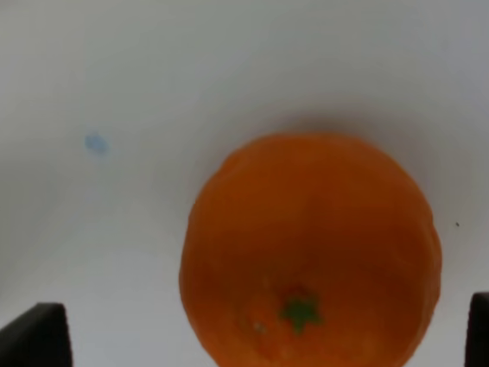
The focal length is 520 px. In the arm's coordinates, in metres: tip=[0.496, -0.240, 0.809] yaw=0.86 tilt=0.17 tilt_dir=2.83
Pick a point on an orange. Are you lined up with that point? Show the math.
Orange: pixel (312, 260)
Spot straight below the gripper: (263, 297)
Gap right in the image ~ 0.012 m
Gap up in the image ~ 0.009 m
Image right, in the arm's axes = (cos(yaw), sin(yaw)) = (cos(0.86), sin(0.86)) = (0.652, 0.758)
Image up, in the arm's axes = (-sin(yaw), cos(yaw)) = (-0.758, 0.652)
Move = gap right * image right + gap up * image up = 0.012 * (0.652, 0.758) + 0.009 * (-0.758, 0.652) = (0.001, 0.015) m
New position = tip + move = (0.496, -0.240) + (0.001, 0.015) = (0.497, -0.225) m
Length of the move = sqrt(0.001**2 + 0.015**2) = 0.015 m
Lined up (within 0.02 m)? 0.015 < 0.02, so yes
